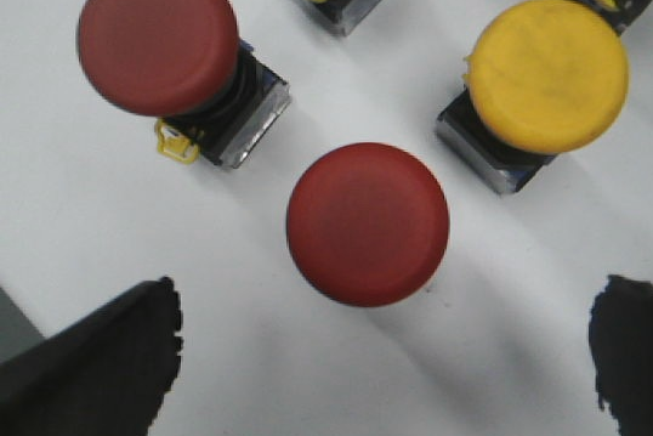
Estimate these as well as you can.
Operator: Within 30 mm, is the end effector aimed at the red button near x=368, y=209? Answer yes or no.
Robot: Yes
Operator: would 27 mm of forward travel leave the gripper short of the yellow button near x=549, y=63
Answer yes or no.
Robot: Yes
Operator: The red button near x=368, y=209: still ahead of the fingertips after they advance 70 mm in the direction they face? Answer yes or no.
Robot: No
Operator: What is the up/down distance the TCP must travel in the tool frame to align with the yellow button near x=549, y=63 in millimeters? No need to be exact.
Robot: Up: 49 mm
